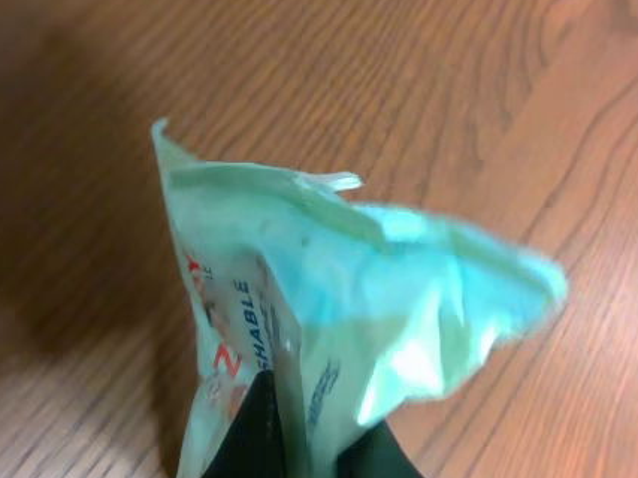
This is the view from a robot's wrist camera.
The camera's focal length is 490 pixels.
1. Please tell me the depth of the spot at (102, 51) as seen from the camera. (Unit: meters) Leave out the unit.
0.143
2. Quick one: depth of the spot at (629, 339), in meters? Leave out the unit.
0.310
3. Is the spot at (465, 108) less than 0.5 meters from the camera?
Yes.
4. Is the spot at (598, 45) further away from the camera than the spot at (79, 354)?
Yes.
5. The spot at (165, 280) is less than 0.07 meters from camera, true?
No.
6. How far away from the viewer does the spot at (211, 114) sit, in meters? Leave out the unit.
0.162
